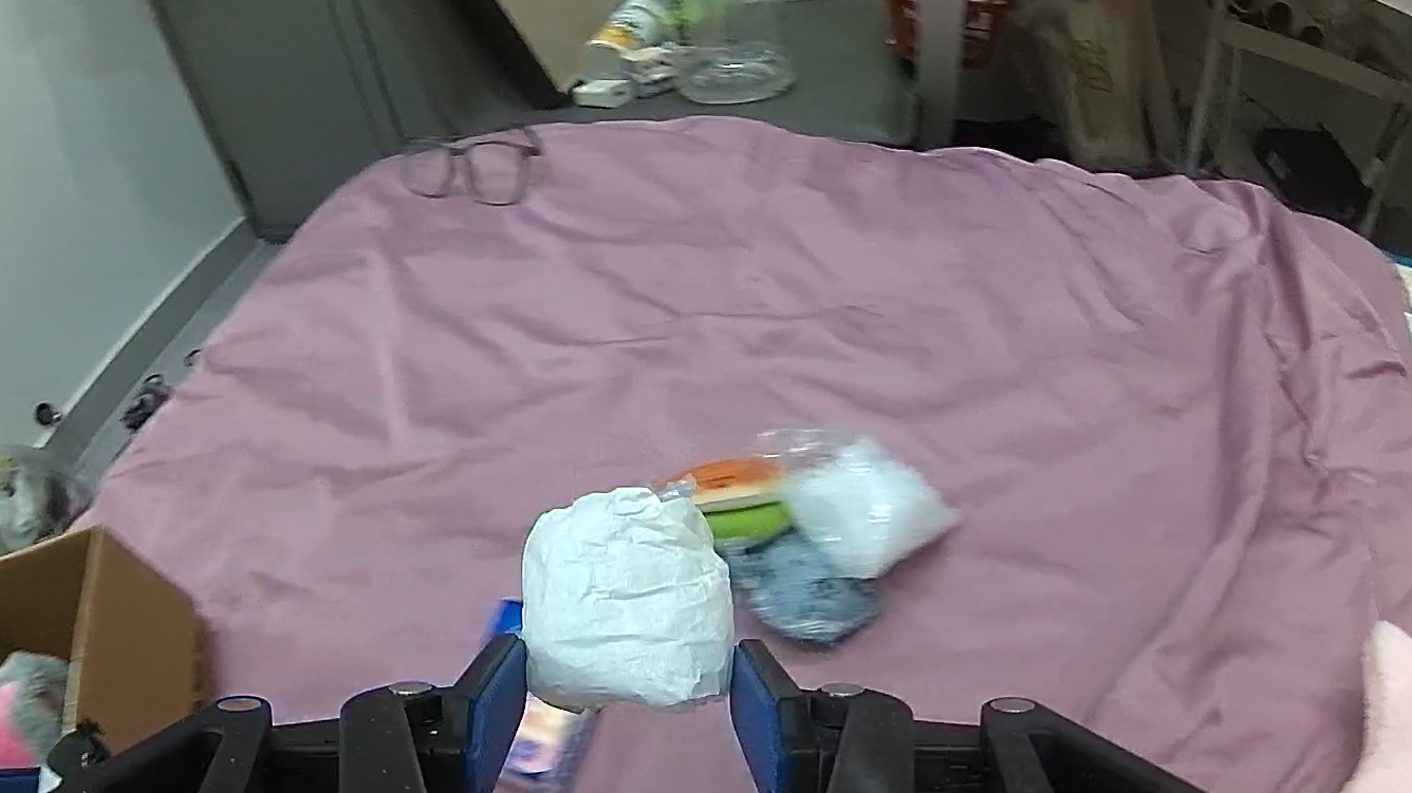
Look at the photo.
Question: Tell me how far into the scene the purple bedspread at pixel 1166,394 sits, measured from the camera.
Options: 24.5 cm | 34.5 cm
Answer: 34.5 cm

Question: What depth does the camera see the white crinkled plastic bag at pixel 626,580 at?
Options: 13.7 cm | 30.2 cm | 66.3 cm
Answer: 13.7 cm

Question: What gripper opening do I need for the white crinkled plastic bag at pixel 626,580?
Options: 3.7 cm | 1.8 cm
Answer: 3.7 cm

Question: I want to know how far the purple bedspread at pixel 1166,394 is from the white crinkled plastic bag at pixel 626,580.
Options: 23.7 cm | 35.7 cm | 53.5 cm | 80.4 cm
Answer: 35.7 cm

